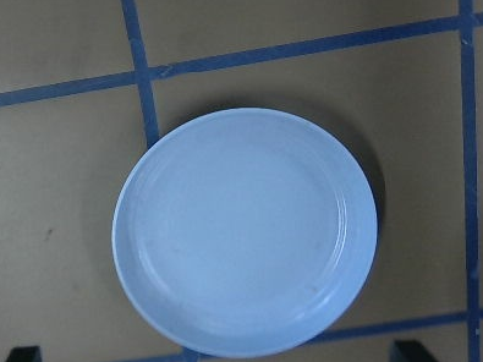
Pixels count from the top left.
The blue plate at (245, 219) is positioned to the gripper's right.
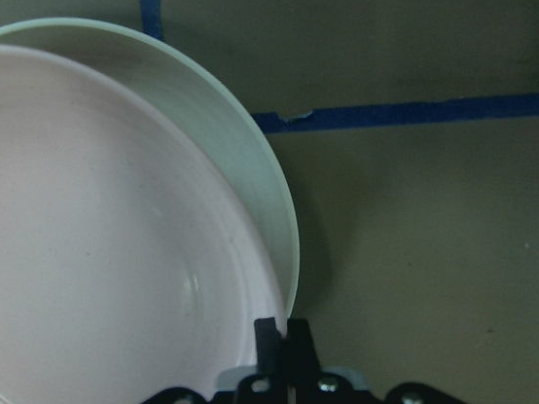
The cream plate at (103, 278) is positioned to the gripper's left.
